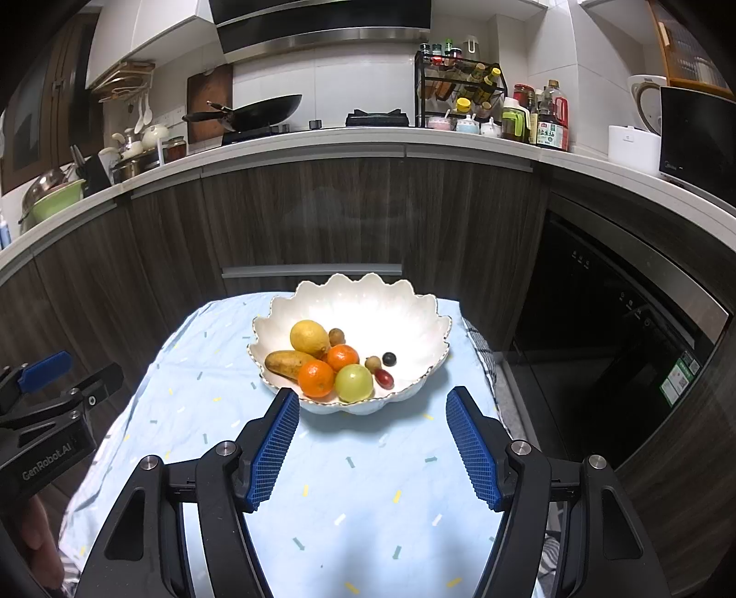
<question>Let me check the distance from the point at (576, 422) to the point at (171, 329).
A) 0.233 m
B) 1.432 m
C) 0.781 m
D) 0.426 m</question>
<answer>B) 1.432 m</answer>
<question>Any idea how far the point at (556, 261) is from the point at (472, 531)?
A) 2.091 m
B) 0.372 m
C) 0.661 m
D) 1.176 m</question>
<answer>C) 0.661 m</answer>
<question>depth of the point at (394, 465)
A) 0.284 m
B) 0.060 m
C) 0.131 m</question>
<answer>A) 0.284 m</answer>
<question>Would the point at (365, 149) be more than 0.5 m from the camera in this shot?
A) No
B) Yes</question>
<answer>B) Yes</answer>
